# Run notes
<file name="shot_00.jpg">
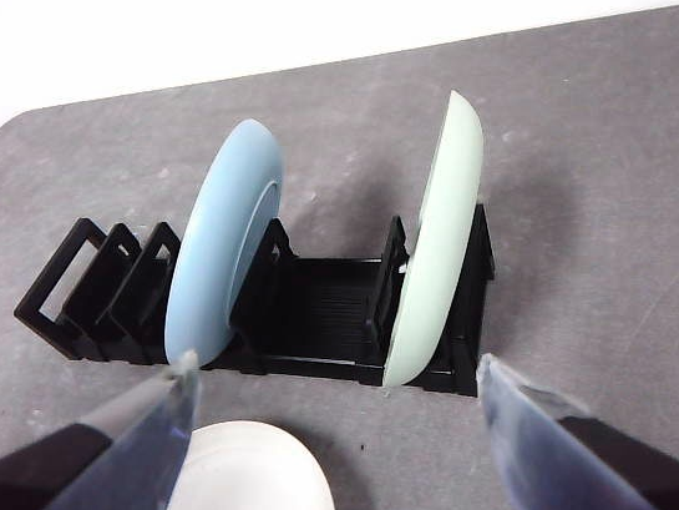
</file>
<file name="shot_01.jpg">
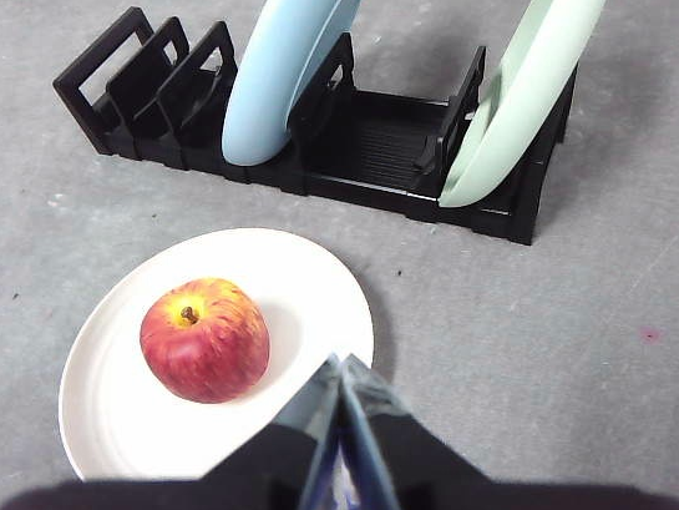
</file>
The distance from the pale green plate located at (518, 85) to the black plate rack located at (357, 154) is 211 mm.
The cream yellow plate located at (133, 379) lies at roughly 376 mm from the camera.
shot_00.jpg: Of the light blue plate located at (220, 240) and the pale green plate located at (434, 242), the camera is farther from the light blue plate.
